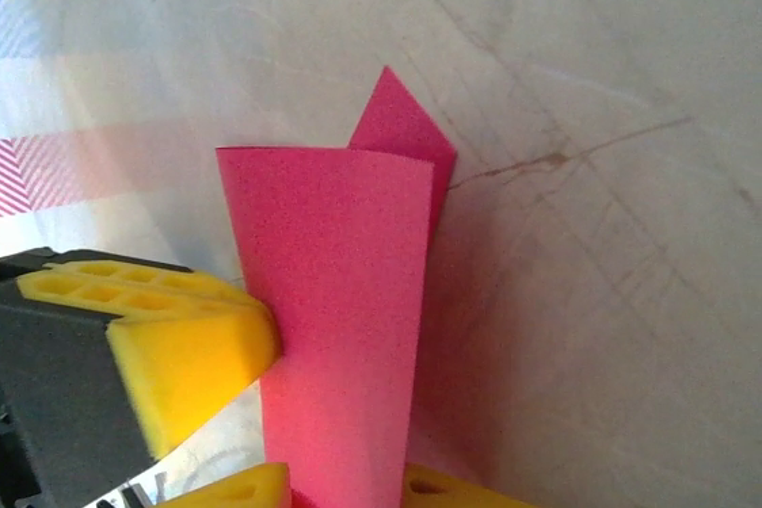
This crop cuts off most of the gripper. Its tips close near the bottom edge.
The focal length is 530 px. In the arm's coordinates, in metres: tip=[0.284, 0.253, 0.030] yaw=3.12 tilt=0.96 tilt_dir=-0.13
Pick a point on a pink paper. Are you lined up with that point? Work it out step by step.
Pink paper: pixel (331, 221)
Spot straight below the gripper: (413, 449)
Gap right in the picture ≈ -0.019 m
Gap up in the picture ≈ 0.042 m
Picture right, in the arm's axes = (cos(yaw), sin(yaw)) = (cos(3.12), sin(3.12)) = (-1.000, 0.022)
Picture up, in the arm's axes = (-sin(yaw), cos(yaw)) = (-0.022, -1.000)
Move = gap right × picture right + gap up × picture up = -0.019 × (-1.000, 0.022) + 0.042 × (-0.022, -1.000) = (0.018, -0.042) m
Goal = tip + move = (0.284, 0.253) + (0.018, -0.042) = (0.302, 0.211) m
Length of the move = √(0.018² + (-0.042)²) = 0.046 m
Lined up (within 0.02 m)? 0.046 ≥ 0.02, so no
